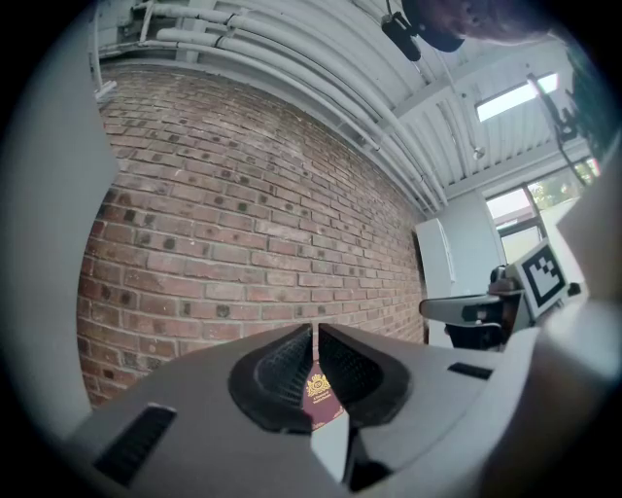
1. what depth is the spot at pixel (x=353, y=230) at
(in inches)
~32.5 in
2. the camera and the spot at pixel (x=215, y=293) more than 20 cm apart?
yes
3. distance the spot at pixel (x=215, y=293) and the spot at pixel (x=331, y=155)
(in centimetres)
~106.2 cm
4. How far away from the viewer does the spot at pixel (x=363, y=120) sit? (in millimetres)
~946 mm
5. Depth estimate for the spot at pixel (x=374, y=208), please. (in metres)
~1.068 m
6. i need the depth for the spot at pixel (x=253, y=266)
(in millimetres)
~460 mm
